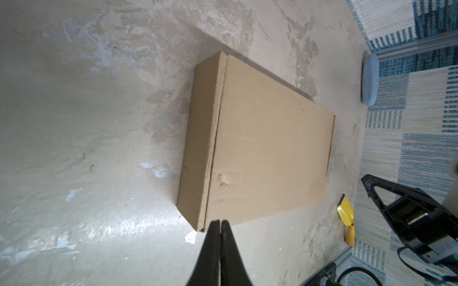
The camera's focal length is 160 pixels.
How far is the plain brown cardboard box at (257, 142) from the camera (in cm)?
17.4
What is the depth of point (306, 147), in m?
0.255
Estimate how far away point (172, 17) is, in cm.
17.1
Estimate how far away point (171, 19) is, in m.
0.170
